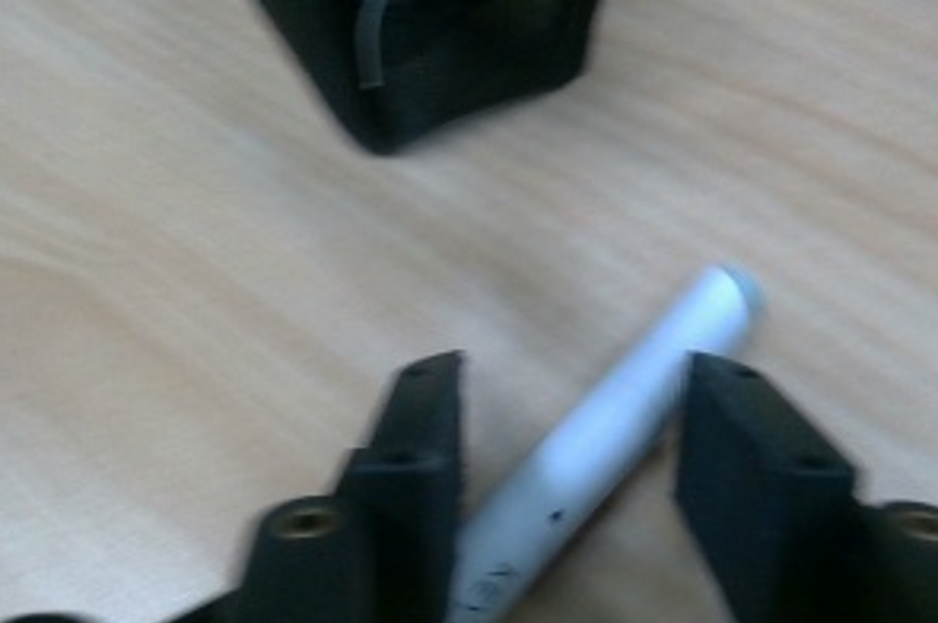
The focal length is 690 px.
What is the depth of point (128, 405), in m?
0.119
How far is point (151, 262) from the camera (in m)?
0.131
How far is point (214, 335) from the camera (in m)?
0.124
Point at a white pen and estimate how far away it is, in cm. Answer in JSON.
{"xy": [596, 430], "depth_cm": 10.6}
